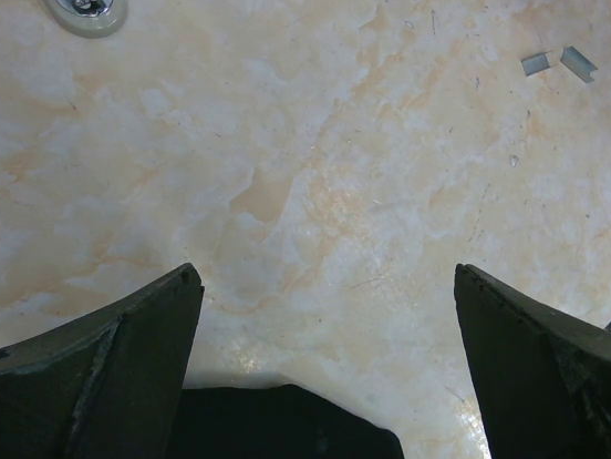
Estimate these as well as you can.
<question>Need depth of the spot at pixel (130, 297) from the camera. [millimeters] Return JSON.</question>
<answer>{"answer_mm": 117}</answer>
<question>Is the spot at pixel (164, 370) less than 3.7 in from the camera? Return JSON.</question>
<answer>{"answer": false}</answer>
